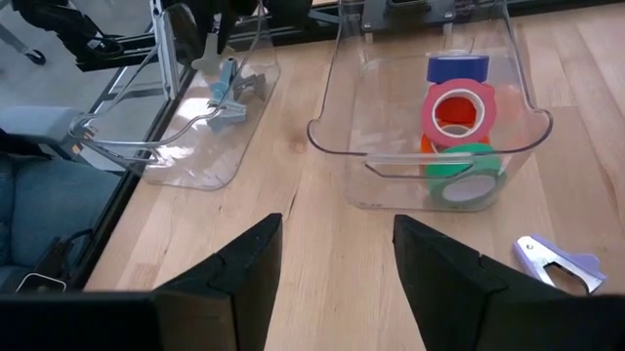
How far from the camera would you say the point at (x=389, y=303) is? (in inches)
10.4
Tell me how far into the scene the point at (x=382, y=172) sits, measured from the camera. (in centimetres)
25.0
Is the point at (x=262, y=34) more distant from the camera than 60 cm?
No
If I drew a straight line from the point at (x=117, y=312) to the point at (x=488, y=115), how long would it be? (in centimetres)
30.7
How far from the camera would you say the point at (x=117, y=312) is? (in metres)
0.033
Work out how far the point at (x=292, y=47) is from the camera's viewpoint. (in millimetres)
510
